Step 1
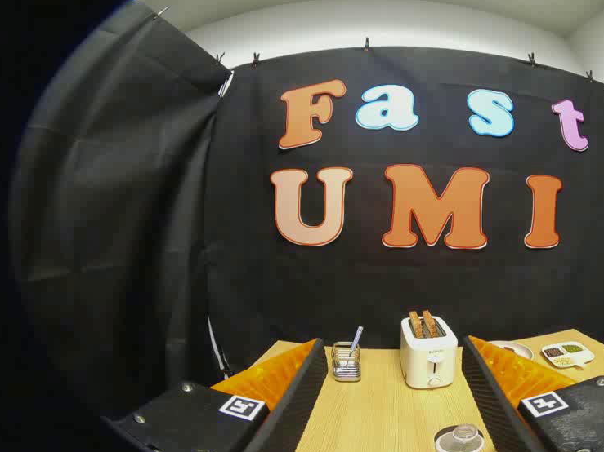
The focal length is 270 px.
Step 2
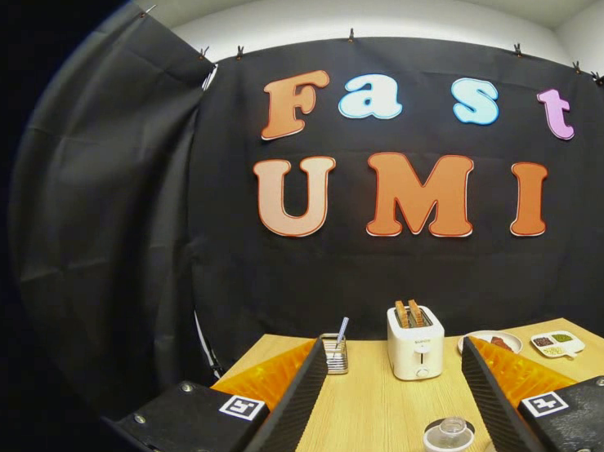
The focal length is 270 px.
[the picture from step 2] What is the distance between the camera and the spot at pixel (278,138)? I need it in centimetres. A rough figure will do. Close to 88 cm.
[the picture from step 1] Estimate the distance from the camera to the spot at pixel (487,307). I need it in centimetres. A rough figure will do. Its depth is about 67 cm.
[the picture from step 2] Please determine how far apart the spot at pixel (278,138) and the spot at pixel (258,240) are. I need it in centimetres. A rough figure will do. Around 40 cm, point to point.
